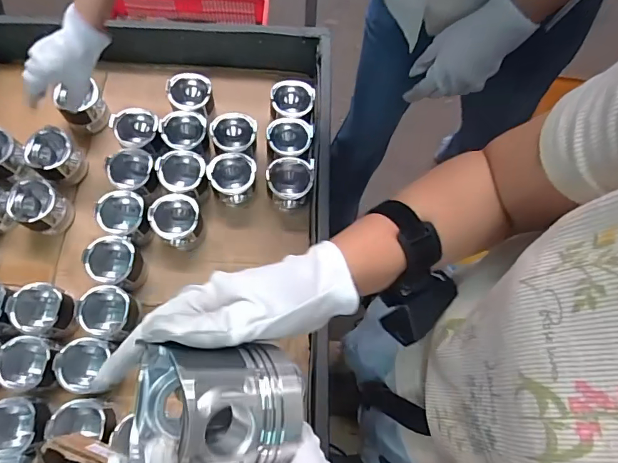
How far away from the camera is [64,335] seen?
0.727m

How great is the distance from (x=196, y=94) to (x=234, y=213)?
0.892 ft

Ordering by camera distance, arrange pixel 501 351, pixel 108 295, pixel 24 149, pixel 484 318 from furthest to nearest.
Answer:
pixel 24 149 > pixel 108 295 > pixel 484 318 > pixel 501 351

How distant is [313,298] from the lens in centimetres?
28.2

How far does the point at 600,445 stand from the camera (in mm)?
225

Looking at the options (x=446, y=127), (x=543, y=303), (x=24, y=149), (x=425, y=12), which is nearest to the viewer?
(x=543, y=303)

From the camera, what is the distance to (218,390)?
0.237 m

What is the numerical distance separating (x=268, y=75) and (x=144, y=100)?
0.904ft

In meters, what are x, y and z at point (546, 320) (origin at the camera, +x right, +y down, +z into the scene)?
(0.135, 0.051, 0.257)

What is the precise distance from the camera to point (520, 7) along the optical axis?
53.1 cm

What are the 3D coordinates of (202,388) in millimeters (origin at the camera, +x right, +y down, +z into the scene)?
(-56, 83, 230)

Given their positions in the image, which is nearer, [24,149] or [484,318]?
[484,318]

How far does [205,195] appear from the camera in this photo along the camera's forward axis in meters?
0.845

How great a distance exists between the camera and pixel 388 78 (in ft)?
2.788

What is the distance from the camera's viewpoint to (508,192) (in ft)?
1.157

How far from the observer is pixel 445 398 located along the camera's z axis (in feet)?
1.220

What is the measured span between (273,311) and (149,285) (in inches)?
22.13

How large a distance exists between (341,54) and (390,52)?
1.398 metres

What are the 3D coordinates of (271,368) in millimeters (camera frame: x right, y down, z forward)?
(-24, 86, 275)

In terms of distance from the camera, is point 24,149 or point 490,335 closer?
point 490,335

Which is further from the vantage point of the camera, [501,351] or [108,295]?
[108,295]

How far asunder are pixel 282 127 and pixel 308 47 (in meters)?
0.235

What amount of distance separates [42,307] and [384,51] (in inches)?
29.46
